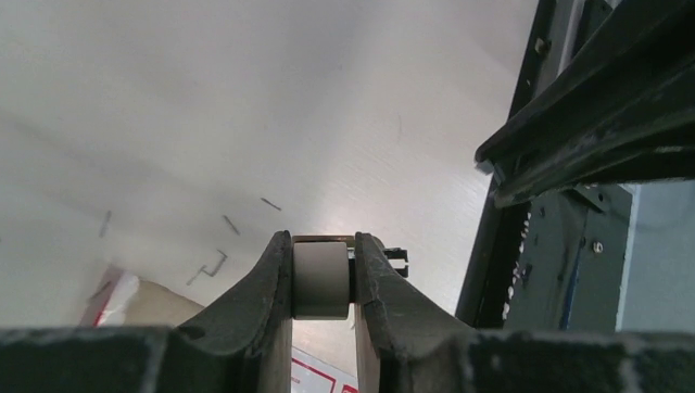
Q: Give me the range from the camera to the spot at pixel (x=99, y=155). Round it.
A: 8in from the camera.
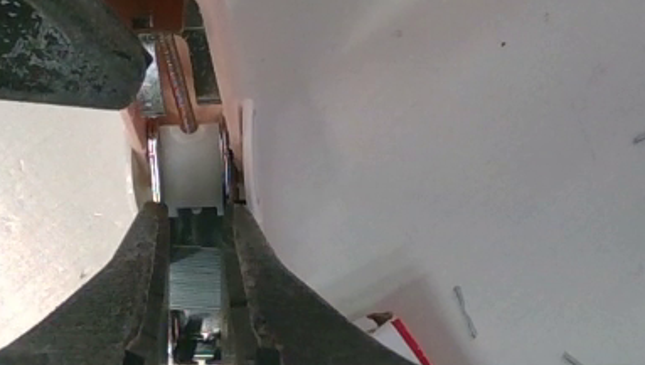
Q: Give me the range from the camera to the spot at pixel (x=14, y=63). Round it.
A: 4in from the camera.
